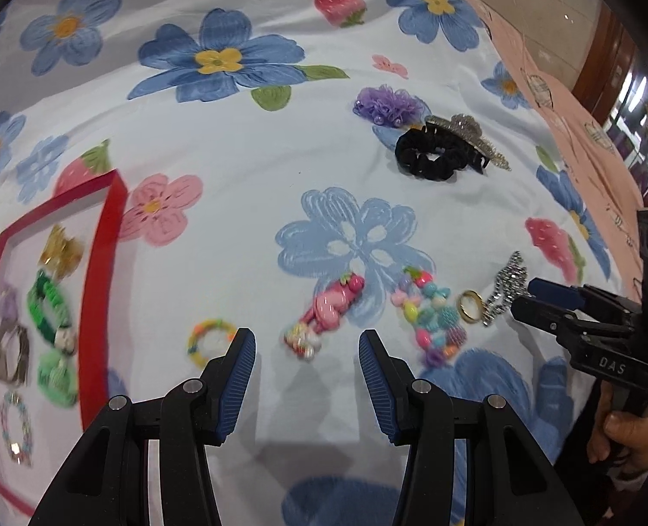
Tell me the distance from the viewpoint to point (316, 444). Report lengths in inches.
4.4 in

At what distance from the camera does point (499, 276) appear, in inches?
7.3 in

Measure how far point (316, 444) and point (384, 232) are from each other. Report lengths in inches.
5.8 in

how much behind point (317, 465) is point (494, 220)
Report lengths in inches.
4.5 in

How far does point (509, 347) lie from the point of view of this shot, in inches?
5.9 in

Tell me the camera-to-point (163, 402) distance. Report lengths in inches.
2.4 in

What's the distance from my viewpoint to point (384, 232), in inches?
7.6 in

